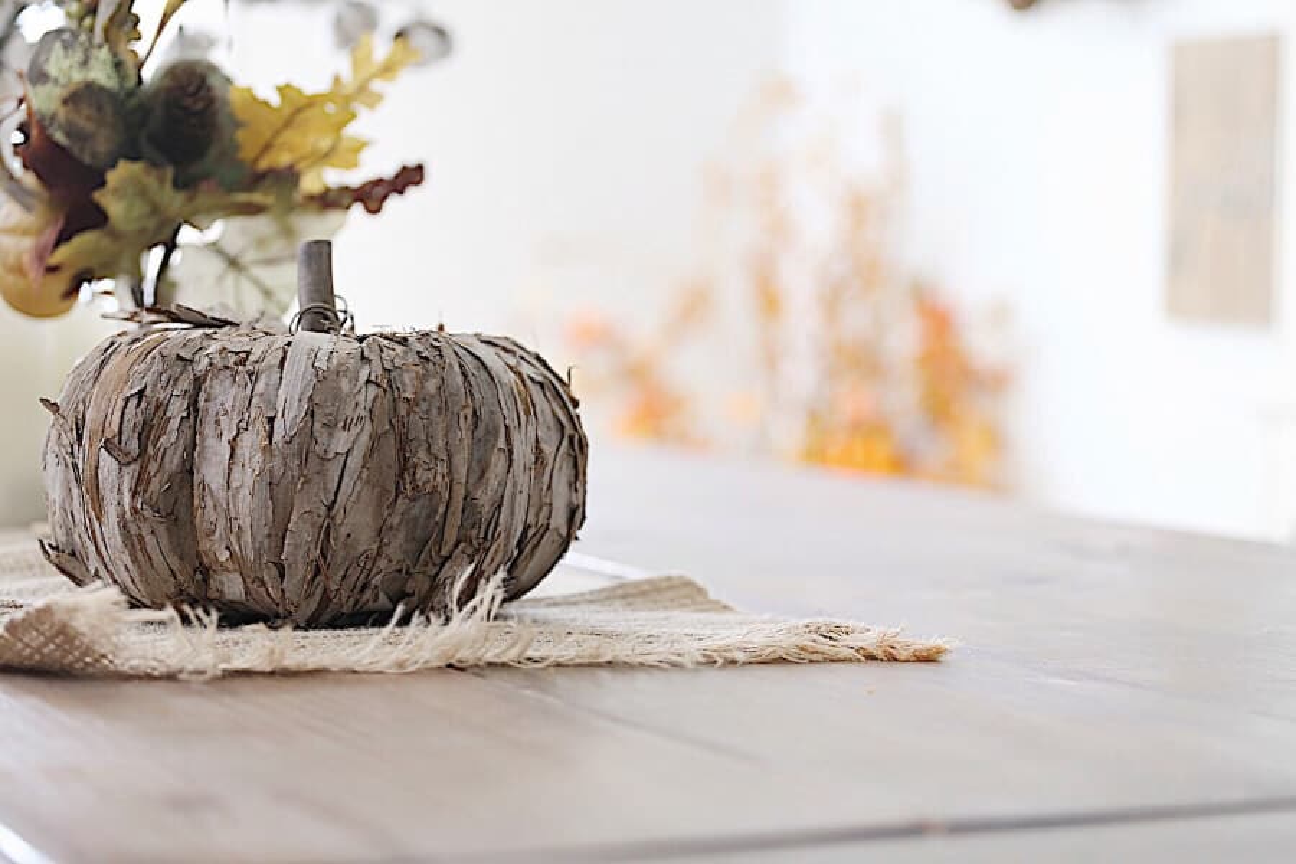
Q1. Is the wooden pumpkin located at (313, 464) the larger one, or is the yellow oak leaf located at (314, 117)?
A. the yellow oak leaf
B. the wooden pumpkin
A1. B

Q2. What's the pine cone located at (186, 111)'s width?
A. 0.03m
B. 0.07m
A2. A

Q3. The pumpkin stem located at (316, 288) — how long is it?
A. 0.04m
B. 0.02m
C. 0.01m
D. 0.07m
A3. A

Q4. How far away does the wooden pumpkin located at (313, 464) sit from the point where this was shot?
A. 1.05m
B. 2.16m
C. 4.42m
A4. A

